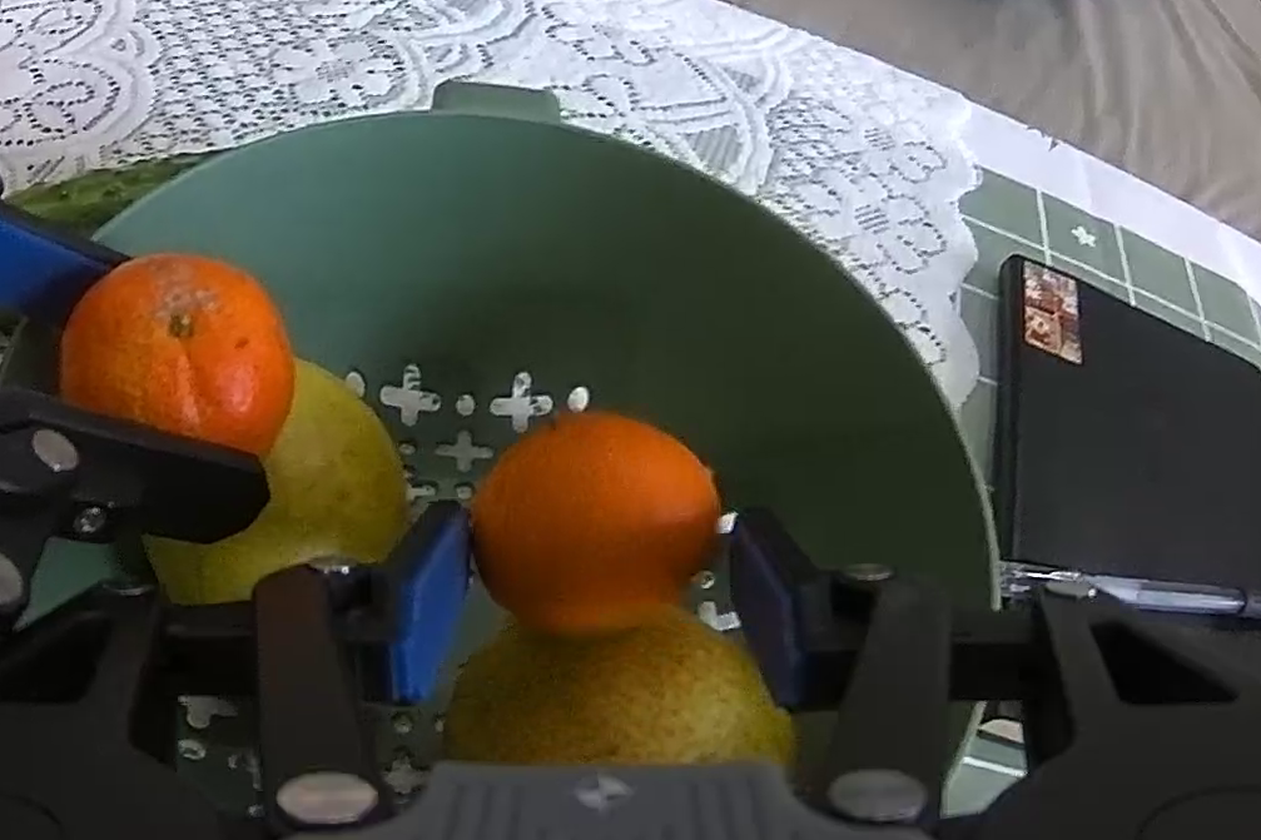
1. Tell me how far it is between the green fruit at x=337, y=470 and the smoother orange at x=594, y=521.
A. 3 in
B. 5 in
A. 3 in
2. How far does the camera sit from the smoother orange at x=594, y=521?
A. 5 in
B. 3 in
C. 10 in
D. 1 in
A. 5 in
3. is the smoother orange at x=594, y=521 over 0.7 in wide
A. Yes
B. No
A. Yes
